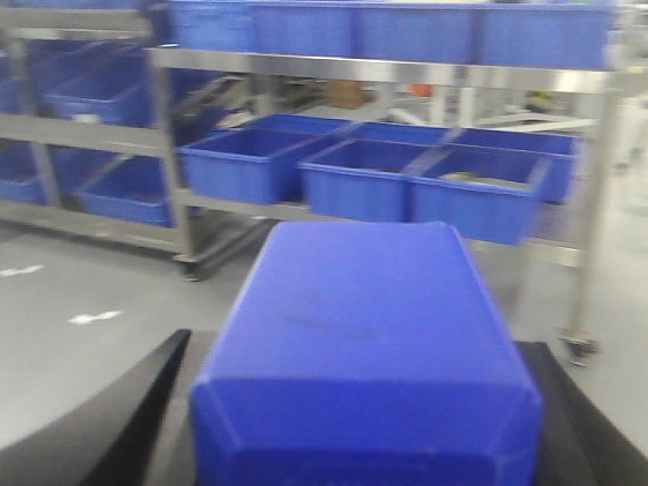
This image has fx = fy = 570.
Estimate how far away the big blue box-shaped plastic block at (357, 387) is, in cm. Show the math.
Physical size ≈ 4.5 cm
Opposite edges: (192, 387), (536, 387)
Size in pixels = 536 − 192 = 344 px
Distance = focal length × physical size ÷ size in pixels = 570 × 4.5 ÷ 344 = 7.5 cm
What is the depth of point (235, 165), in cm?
193.2
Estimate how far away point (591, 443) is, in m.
0.083
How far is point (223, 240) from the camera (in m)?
2.483
